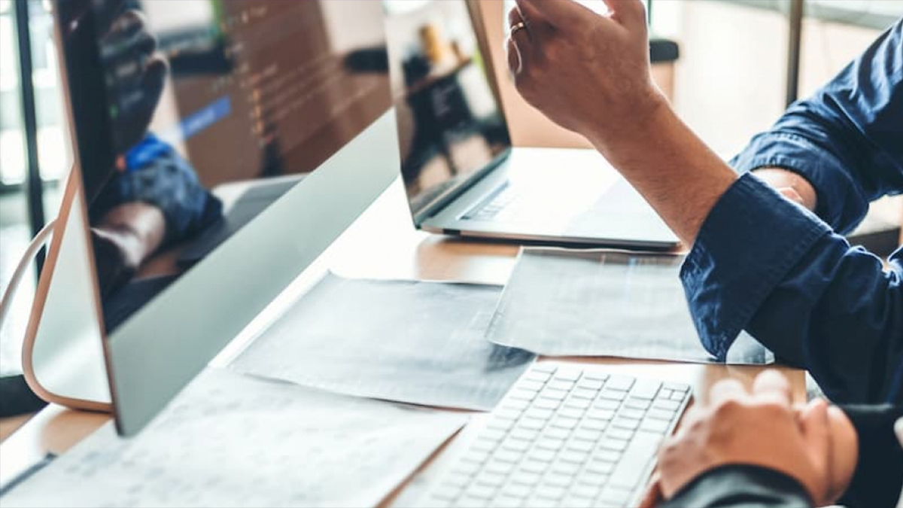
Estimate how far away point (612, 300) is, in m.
1.00
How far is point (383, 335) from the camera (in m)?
0.94
